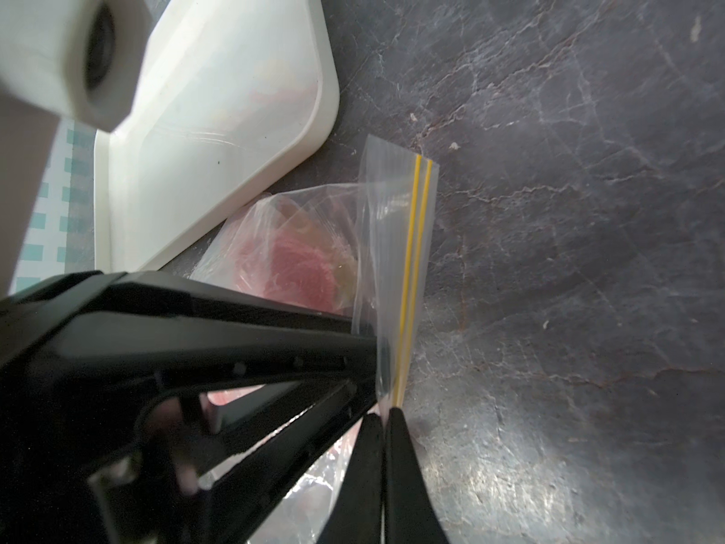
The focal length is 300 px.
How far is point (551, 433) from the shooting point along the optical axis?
116 mm

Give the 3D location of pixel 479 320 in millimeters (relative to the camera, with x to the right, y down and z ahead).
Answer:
(53, 20, 135)

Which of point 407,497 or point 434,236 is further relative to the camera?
point 434,236

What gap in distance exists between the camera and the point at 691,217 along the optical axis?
0.09 meters

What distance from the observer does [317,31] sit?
18.2 centimetres

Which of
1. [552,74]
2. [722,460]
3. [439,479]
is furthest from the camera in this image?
[439,479]

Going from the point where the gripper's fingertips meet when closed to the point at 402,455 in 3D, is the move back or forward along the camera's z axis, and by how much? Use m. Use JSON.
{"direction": "back", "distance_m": 0.020}

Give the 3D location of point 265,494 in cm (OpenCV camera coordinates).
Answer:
(-2.7, 5.8, 8.9)

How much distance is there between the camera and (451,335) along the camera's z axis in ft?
0.47

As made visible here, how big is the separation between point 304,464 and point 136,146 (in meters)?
0.45

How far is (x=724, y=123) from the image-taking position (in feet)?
0.30

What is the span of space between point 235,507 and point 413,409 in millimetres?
89

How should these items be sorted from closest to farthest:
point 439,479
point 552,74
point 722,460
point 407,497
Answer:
point 407,497 < point 722,460 < point 552,74 < point 439,479

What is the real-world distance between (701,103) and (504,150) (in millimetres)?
62

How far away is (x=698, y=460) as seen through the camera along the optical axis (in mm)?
92

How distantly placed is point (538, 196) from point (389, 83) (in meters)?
0.10

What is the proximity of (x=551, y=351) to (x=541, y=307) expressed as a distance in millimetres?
16

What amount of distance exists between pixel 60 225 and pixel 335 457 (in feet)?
2.63

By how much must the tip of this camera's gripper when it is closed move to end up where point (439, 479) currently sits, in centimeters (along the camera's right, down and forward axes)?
(3.0, 4.2, 4.6)

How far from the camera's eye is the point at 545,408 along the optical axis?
11.8cm

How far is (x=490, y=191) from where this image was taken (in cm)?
13.4

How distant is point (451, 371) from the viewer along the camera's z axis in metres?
0.14

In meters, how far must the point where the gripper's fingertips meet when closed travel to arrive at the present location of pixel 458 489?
0.07

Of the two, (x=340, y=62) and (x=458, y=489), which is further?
(x=340, y=62)

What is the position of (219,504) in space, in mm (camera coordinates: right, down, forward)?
(-38, 59, 86)

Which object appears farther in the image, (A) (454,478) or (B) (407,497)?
(A) (454,478)

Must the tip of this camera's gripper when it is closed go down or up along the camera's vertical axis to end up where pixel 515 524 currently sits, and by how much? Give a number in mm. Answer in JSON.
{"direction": "down", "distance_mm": 47}
